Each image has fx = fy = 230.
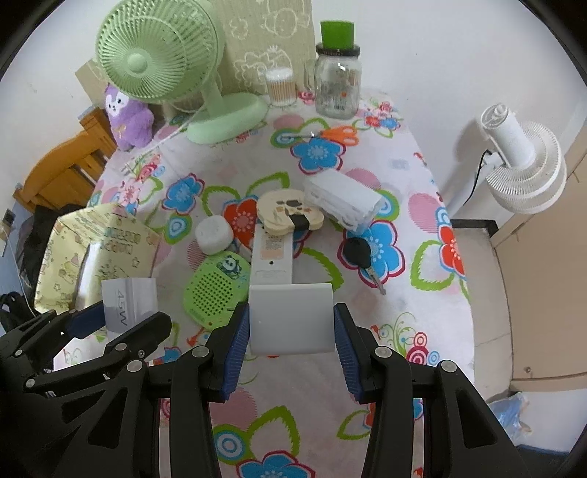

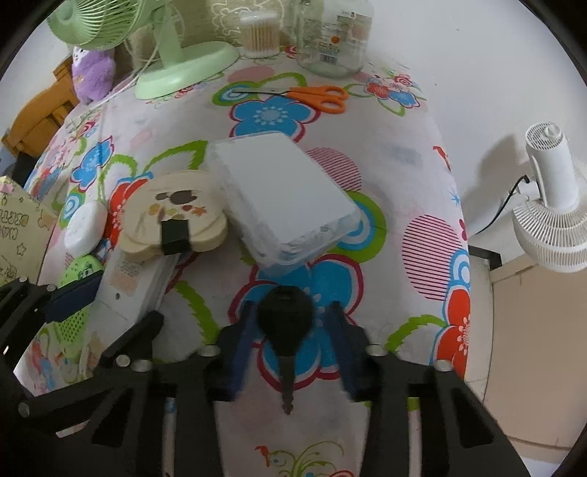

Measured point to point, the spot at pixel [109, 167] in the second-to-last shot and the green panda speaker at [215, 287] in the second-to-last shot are 48.3 cm apart.
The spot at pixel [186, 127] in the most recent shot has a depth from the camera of 18.1 cm.
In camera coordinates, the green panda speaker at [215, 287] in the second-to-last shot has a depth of 24.4 cm.
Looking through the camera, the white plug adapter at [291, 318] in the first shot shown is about 11.3 cm away.
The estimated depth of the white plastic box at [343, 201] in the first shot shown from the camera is 23.5 cm.
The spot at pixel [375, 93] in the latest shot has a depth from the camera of 20.2 cm.
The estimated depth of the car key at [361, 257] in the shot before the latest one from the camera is 24.4 cm.
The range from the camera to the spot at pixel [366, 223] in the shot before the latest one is 23.4 cm.
